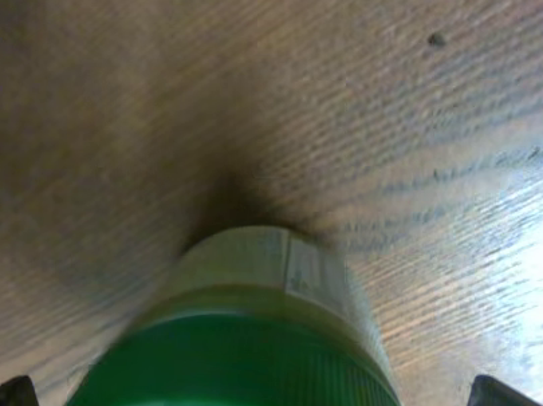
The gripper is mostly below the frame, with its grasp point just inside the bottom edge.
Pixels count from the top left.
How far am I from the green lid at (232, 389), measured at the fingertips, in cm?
4.2 cm
